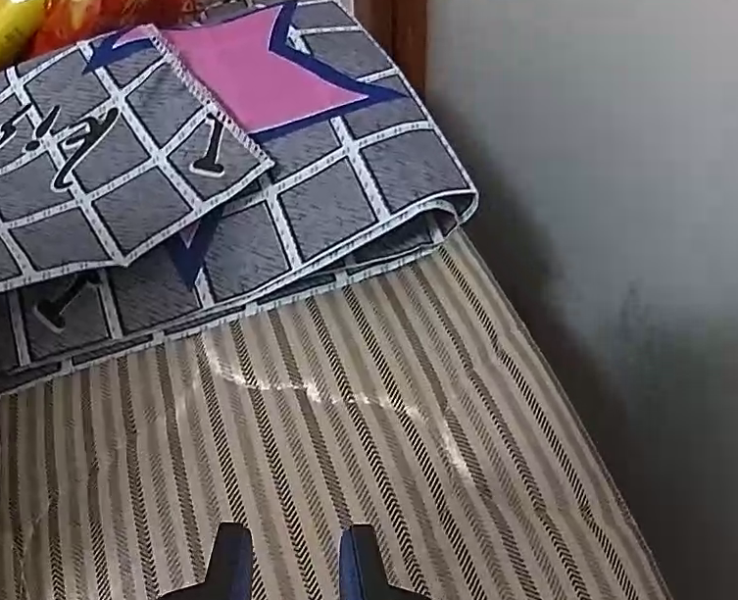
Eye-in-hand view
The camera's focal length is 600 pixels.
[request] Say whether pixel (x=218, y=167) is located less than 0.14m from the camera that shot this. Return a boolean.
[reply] False
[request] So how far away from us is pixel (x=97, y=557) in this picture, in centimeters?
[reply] 16.9cm
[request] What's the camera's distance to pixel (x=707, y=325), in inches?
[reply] 11.2in
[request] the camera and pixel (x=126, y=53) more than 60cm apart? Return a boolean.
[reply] False
